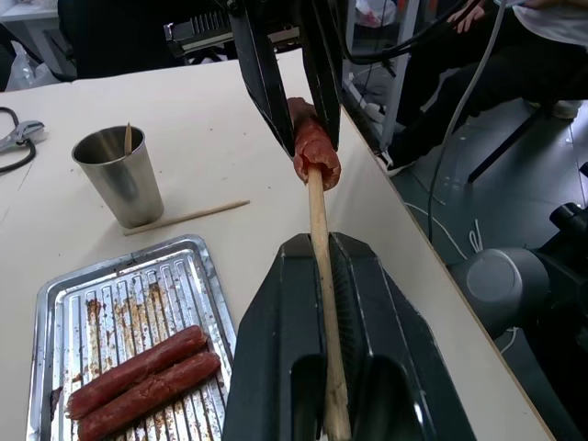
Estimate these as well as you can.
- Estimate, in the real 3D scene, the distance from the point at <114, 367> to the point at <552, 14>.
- 1.320 m
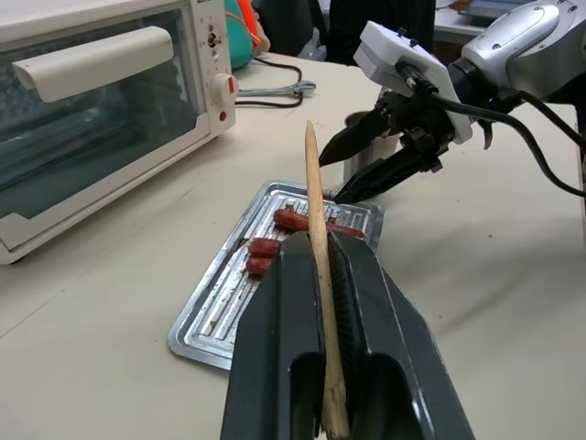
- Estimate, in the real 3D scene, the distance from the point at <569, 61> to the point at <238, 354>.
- 0.326 m
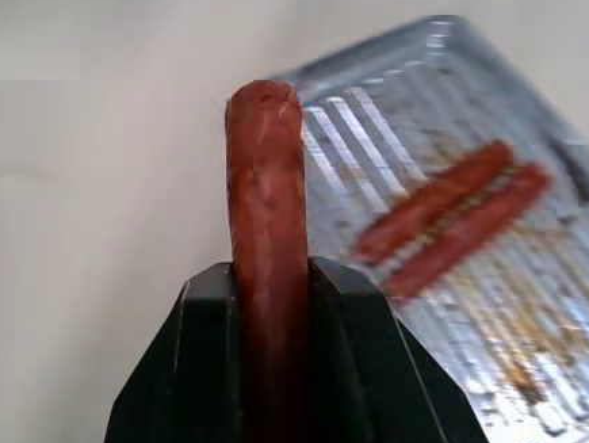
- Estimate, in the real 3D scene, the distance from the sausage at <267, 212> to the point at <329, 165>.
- 0.183 m
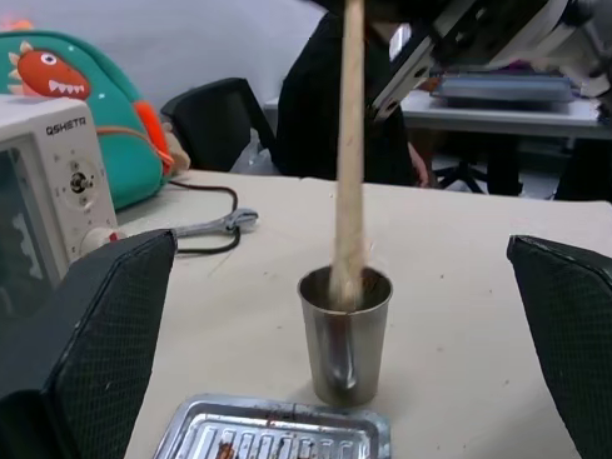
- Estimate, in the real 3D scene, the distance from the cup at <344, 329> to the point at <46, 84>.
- 0.503 m
